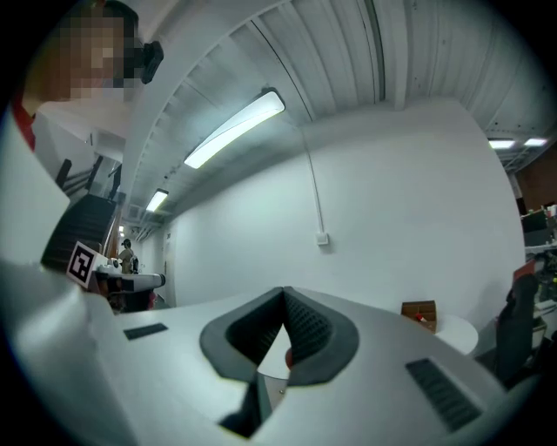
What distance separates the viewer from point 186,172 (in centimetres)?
196.3

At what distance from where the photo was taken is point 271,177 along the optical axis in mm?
1392

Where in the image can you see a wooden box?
(420, 313)

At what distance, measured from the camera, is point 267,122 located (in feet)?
4.223

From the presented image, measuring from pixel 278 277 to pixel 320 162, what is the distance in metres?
1.116

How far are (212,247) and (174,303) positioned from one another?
2241mm

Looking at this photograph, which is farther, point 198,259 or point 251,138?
point 198,259

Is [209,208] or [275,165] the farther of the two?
[209,208]

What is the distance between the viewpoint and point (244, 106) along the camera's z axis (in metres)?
0.774

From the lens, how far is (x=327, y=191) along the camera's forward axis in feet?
3.438

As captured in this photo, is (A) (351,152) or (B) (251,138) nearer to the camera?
(A) (351,152)

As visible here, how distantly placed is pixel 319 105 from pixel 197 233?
2532 mm

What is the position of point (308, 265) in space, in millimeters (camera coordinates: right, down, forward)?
(214, 349, 1010)

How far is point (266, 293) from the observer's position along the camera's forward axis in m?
0.100

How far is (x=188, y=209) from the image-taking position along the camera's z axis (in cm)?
244.9

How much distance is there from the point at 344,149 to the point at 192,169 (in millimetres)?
2276

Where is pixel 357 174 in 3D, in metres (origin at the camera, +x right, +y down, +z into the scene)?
(0.609, -0.379, 0.942)

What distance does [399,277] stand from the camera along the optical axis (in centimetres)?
66.6
